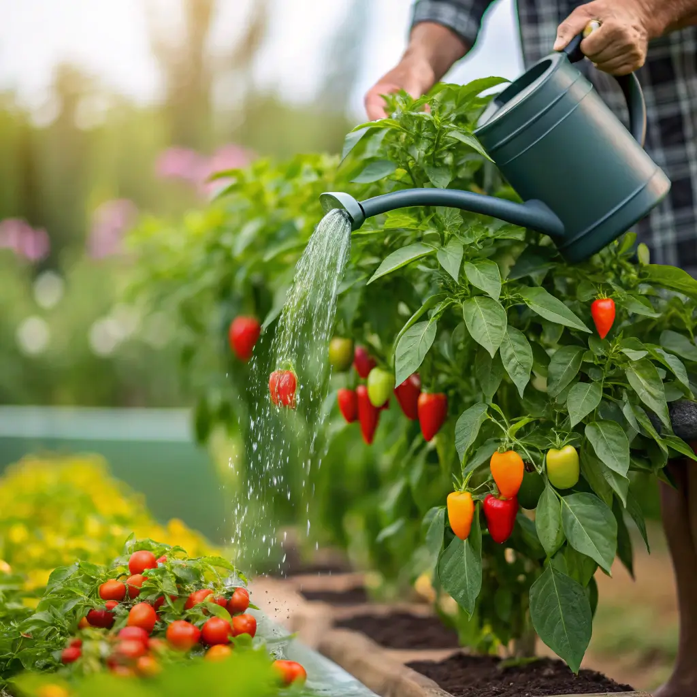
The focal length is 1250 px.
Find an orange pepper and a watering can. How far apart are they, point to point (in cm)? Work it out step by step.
Orange pepper: at (507, 472), depth ≈ 134.3 cm
Watering can: at (551, 163), depth ≈ 145.0 cm
Offset across the image ≈ 35.5 cm
Depth offset = 145.0 - 134.3 = 10.7 cm
Straight-line distance = √(offset across the image² + depth offset²) = √(35.5² + 10.7²) = 37.1 cm
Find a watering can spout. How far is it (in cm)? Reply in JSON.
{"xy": [446, 199], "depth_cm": 138.0}
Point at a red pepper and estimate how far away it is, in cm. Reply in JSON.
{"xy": [367, 414], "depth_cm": 159.9}
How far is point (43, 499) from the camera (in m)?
2.215
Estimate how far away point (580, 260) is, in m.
1.474
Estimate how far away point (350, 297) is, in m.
1.589
